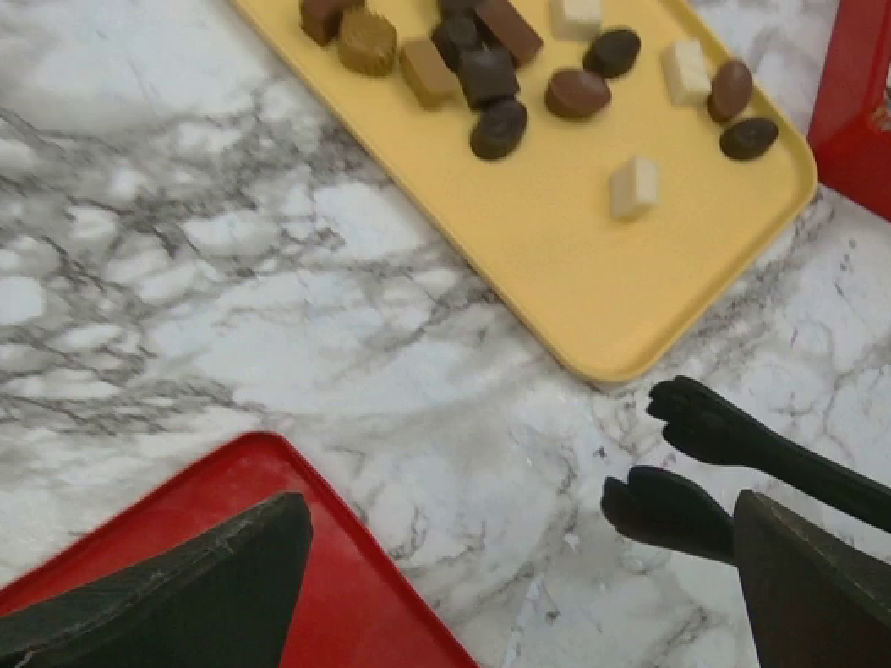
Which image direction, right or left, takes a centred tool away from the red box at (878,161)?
left
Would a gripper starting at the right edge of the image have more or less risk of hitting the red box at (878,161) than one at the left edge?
more
